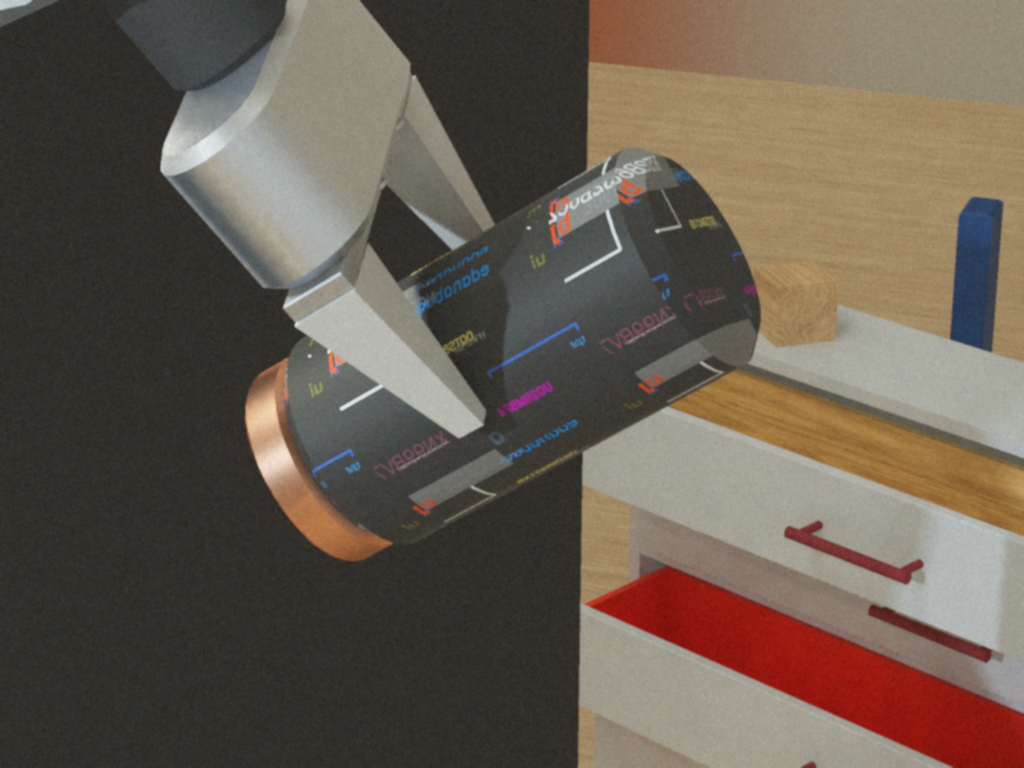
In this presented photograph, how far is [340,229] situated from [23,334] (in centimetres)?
25.4

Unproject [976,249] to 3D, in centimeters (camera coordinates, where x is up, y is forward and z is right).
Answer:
(14.2, 281.6, 49.1)

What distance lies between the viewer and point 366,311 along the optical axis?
0.708m

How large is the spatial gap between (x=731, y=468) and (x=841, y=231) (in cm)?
238.9

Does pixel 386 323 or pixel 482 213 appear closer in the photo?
pixel 386 323

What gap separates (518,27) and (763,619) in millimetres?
1305

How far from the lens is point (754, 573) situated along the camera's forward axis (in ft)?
8.228

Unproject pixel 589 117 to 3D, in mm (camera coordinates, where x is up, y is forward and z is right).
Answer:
(530, 5292, 154)

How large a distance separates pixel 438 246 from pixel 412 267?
33 mm

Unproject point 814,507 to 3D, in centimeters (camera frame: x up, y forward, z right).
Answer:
(-10.5, 225.8, 25.7)

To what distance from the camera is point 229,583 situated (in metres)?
1.113

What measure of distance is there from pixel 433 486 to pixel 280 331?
1.209 feet

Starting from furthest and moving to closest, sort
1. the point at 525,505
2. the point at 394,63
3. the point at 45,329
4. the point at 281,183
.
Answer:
the point at 525,505, the point at 45,329, the point at 394,63, the point at 281,183

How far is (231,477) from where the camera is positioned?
1100 mm

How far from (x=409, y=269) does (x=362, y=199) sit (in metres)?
0.546

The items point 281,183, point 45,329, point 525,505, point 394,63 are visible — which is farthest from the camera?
point 525,505

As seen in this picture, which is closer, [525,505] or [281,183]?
[281,183]

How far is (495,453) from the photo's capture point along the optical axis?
0.761 meters

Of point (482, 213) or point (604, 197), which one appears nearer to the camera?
point (604, 197)

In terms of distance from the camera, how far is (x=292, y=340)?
114.0cm

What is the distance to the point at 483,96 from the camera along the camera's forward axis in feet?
4.325

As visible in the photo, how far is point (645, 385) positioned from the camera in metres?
0.744

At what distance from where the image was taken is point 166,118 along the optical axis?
3.287ft
